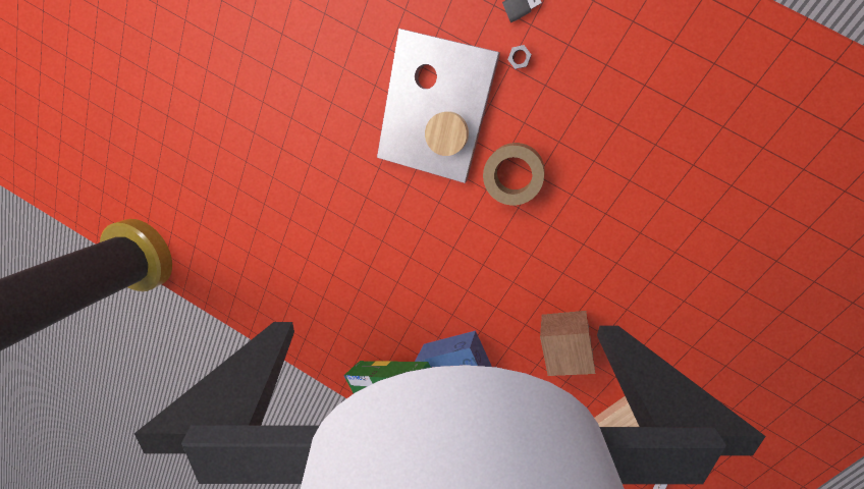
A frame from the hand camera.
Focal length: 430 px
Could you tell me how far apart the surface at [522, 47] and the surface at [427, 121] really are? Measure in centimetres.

9.7

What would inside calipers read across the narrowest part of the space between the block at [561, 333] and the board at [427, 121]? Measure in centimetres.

15.0

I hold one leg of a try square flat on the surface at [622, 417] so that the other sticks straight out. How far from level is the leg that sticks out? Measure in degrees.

90

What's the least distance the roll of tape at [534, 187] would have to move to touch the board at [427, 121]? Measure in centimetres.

1.4

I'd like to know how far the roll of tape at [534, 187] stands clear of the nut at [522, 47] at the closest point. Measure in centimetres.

5.9

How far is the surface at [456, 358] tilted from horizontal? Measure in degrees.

0

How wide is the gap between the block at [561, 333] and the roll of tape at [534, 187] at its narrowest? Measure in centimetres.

11.8

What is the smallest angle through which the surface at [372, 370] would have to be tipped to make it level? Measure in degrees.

90

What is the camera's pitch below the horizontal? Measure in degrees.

65

